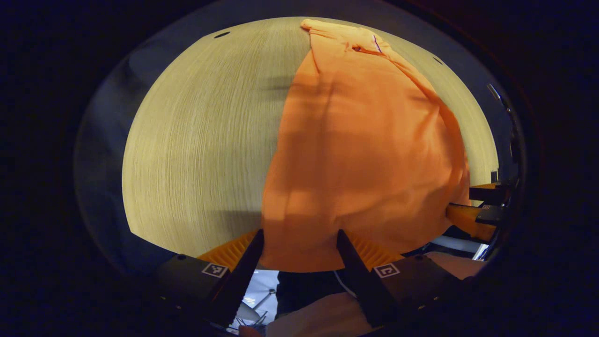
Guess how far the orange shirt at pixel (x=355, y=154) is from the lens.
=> Close to 14.8 cm.
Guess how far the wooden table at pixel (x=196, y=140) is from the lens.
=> Close to 14.8 cm.
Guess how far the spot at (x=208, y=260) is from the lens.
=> Close to 6.8 cm.
